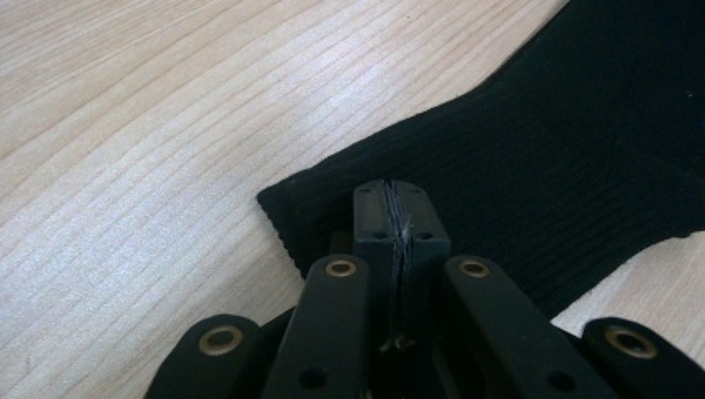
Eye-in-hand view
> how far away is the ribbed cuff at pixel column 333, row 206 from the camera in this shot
around 9.7 cm
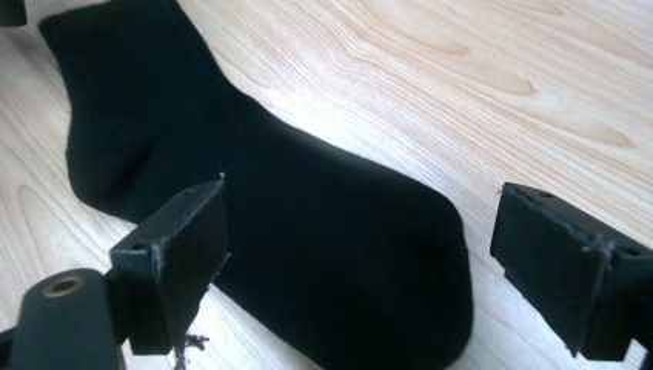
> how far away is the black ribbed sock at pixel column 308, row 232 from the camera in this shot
around 14.6 cm
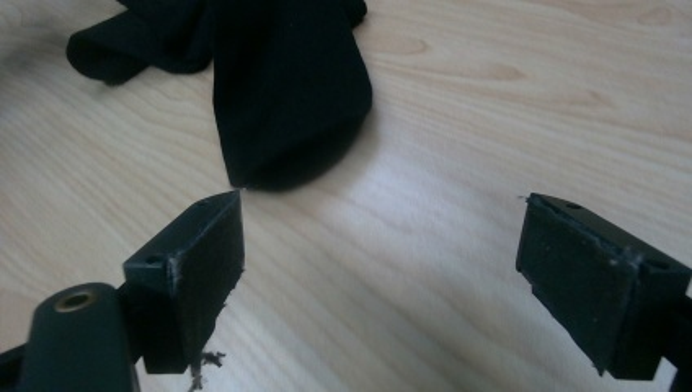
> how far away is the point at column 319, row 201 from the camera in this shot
around 15.6 cm
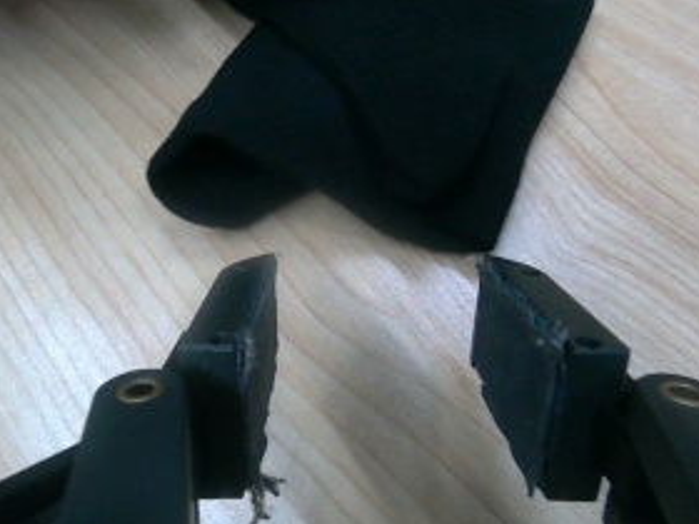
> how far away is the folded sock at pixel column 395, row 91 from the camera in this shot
around 13.7 cm
